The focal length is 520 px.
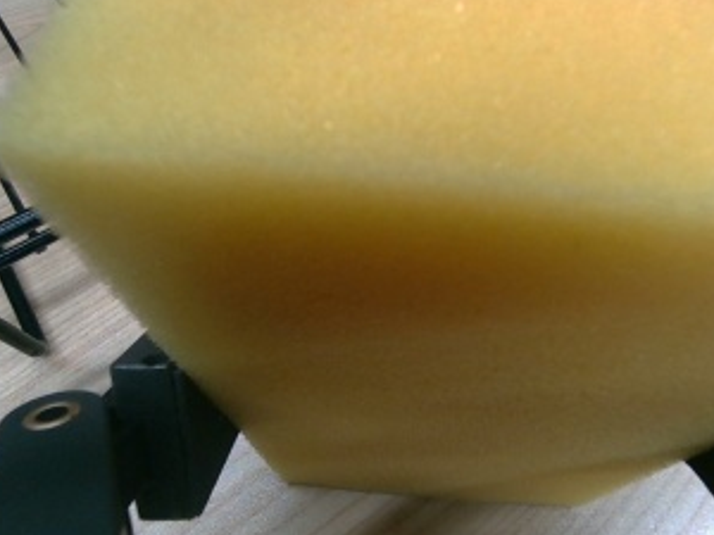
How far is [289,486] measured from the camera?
12.3 cm

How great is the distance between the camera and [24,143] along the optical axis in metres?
0.032

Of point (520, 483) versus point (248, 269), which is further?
point (520, 483)

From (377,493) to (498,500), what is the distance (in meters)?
0.028

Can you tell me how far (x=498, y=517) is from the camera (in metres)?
0.116

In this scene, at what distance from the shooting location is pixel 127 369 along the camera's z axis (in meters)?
0.069

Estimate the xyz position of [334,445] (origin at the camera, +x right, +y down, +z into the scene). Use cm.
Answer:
(-0.3, 2.7, 7.8)

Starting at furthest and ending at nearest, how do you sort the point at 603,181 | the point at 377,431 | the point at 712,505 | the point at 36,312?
the point at 36,312
the point at 712,505
the point at 377,431
the point at 603,181

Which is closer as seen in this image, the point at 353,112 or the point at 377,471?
the point at 353,112

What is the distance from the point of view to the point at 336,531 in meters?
0.117

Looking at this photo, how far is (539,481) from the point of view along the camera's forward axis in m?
0.084

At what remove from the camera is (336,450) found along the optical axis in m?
0.081

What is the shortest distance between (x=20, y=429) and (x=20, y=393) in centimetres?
8.7

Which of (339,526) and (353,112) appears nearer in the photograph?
(353,112)

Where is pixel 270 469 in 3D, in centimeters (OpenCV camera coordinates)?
(-2.1, 4.9, 12.5)

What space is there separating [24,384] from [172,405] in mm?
93

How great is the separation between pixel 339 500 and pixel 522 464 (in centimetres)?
5.8

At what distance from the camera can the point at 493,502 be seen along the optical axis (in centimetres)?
11.8

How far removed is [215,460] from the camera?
0.077 m

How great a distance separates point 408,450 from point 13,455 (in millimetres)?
49

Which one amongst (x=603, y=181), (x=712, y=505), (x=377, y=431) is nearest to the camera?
(x=603, y=181)

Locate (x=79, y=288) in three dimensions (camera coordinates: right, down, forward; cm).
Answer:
(-7.9, 0.6, 15.2)

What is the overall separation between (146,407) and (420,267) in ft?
0.161
